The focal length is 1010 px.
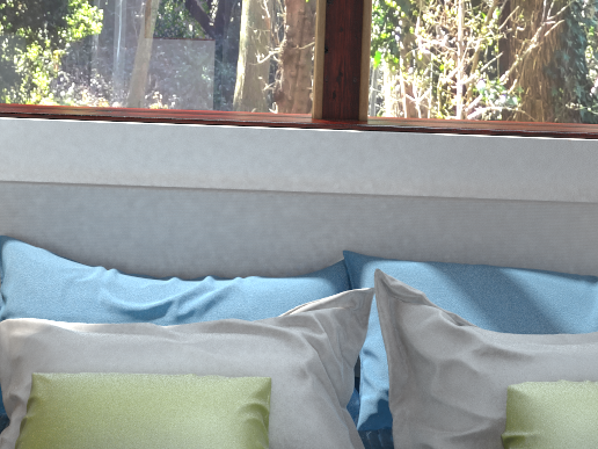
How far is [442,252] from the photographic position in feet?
8.62

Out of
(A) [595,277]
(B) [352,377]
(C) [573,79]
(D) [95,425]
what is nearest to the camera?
(D) [95,425]

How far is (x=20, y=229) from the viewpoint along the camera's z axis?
2.57 metres

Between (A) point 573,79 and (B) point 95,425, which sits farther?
(A) point 573,79

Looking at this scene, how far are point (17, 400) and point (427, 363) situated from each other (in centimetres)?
82

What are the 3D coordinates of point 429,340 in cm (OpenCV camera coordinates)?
(26, 23, 216)

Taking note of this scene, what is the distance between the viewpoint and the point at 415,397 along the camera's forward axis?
216 cm

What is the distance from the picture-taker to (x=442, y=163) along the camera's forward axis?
2.62m

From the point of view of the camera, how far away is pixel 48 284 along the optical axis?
2349 mm

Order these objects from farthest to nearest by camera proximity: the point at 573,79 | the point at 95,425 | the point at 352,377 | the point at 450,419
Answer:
the point at 573,79 → the point at 352,377 → the point at 450,419 → the point at 95,425

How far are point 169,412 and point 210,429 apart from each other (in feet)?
0.26

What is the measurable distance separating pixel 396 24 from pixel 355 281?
694mm

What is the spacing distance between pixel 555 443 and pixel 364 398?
0.52 m

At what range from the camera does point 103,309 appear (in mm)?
2315

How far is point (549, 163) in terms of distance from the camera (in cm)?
264

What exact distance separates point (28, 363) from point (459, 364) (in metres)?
0.87

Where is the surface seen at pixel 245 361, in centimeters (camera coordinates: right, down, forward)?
(-11, 27, 209)

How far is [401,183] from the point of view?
2.63 meters

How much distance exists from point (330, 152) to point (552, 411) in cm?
90

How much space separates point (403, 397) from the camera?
2170 mm

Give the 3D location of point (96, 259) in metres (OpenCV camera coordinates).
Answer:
(-0.51, 0.09, 2.59)

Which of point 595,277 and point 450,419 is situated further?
point 595,277

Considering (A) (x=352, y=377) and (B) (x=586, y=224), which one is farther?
(B) (x=586, y=224)
